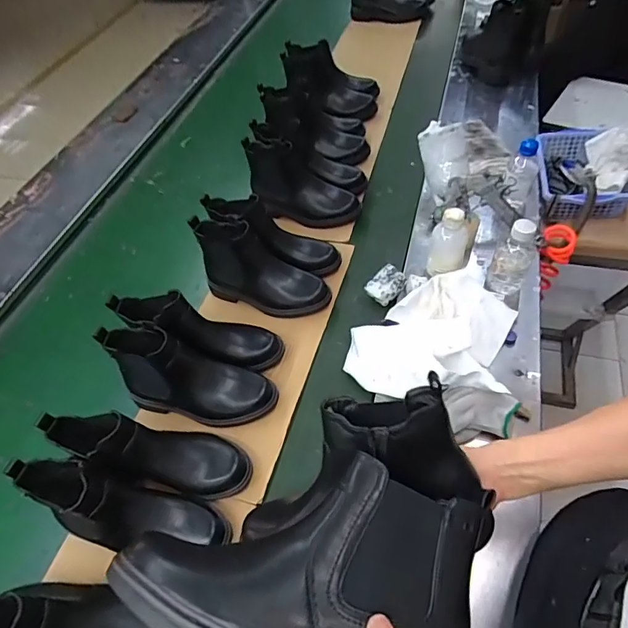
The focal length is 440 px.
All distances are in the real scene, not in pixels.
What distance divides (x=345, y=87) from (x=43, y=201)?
835 millimetres

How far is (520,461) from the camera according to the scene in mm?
434

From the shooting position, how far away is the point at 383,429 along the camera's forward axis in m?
0.38

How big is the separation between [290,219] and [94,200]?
1.688 ft

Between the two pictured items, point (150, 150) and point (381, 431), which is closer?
point (381, 431)

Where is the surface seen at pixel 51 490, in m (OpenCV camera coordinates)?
(-0.319, 0.215, 0.539)

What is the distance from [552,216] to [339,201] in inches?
17.09

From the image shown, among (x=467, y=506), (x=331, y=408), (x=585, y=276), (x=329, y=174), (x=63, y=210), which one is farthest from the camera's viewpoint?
(x=585, y=276)

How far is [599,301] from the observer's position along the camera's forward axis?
48.75 inches

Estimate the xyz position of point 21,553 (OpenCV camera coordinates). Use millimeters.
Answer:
(-404, 330, 614)

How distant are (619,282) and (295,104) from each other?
961 mm

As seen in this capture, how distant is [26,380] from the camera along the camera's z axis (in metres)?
0.79

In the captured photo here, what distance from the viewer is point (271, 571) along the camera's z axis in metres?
0.31

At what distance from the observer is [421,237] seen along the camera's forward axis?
0.89m

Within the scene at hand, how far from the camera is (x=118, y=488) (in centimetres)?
56.0

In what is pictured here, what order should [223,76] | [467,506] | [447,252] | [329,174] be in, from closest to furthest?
[467,506] < [447,252] < [329,174] < [223,76]

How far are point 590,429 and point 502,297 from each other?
37.4cm

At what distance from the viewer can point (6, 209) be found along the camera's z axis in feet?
3.68

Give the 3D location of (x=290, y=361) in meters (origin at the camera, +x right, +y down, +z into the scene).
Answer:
(-0.039, 0.081, 0.755)

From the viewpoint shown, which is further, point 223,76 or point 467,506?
point 223,76

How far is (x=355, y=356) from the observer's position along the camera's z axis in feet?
2.36

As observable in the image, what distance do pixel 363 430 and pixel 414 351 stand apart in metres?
0.29
